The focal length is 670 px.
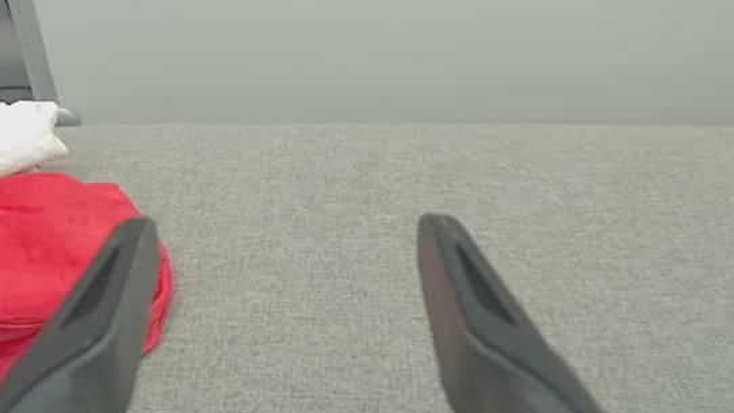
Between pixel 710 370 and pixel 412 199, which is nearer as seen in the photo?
pixel 710 370

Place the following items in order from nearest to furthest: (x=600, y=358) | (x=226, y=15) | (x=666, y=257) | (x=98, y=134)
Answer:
1. (x=600, y=358)
2. (x=666, y=257)
3. (x=98, y=134)
4. (x=226, y=15)

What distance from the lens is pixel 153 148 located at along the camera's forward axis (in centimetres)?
43.6

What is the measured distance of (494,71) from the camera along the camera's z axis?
68.7 centimetres

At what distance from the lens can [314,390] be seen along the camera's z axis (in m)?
0.271

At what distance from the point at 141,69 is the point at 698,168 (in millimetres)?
525

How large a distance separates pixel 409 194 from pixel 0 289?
0.734 feet

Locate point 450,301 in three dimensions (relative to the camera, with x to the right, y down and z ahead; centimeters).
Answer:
(1.1, 1.3, 9.2)

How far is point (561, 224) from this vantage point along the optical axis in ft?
1.216

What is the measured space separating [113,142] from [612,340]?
1.086 ft

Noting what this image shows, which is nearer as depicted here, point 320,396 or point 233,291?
point 320,396

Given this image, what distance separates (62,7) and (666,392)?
63.2cm

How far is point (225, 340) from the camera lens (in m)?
0.289

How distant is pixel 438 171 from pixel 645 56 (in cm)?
36.6

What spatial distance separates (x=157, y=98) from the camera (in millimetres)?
710

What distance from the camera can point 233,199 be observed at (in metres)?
0.376

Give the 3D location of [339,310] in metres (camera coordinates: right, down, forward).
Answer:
(-0.013, 0.048, 0.308)

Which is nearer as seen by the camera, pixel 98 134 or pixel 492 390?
pixel 492 390

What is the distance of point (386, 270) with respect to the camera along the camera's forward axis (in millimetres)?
331

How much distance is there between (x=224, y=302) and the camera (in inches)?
12.14

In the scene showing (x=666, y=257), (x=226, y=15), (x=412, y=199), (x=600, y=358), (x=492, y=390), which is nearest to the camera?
(x=492, y=390)

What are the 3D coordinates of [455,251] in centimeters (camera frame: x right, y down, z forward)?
(1.2, 0.6, 9.9)

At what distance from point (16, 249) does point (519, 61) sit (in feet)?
1.748
